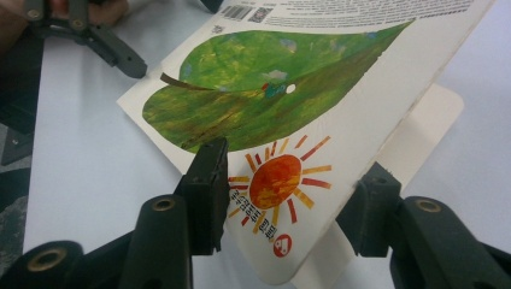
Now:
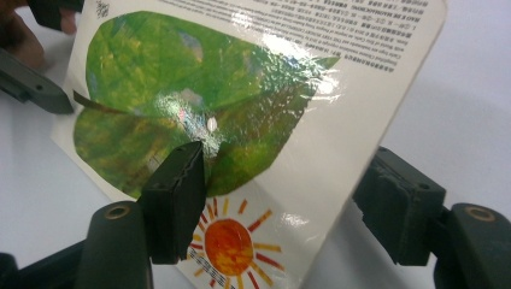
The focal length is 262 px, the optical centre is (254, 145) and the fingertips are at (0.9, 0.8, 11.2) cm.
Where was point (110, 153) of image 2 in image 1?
[181, 118]
